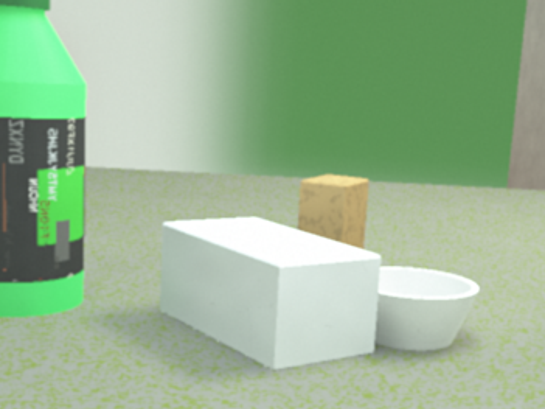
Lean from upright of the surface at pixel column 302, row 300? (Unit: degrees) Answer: 0
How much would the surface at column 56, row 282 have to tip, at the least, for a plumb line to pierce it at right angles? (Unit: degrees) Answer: 89
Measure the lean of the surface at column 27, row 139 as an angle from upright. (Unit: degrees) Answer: 0
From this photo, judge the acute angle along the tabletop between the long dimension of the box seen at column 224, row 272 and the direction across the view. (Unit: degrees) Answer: 56
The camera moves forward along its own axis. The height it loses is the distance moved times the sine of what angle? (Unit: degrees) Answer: 8
